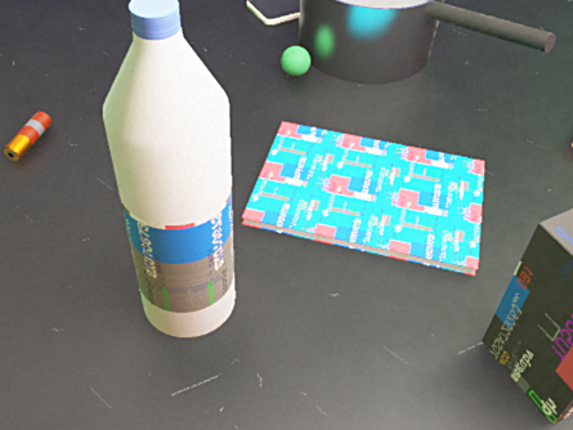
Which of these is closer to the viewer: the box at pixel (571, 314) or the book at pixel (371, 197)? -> The box, it seems.
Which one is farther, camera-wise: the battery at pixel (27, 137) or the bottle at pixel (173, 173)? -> The battery is further away.
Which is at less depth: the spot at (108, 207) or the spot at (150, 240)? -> Should be the spot at (150, 240).
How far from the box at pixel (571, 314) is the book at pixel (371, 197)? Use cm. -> The distance is about 27.6 cm.
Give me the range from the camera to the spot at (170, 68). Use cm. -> I'd estimate 40.7 cm.
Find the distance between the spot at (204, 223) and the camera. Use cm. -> The camera is 48.9 cm from the spot at (204, 223).
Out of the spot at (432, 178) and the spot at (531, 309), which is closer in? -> The spot at (531, 309), it seems.
